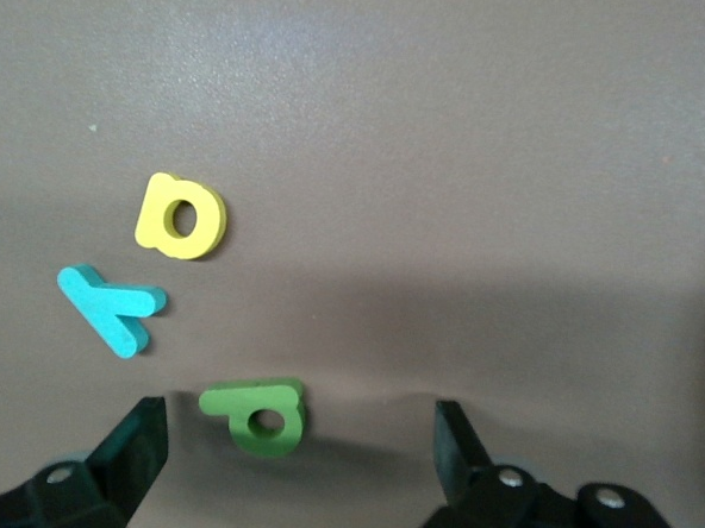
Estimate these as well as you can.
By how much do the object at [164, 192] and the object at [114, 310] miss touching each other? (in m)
0.01
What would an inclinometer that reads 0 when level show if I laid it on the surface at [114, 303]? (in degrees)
1
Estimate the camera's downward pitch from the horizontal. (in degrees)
82
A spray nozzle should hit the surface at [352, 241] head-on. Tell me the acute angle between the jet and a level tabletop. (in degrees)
90
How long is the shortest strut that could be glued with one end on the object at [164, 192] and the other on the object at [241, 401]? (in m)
0.04
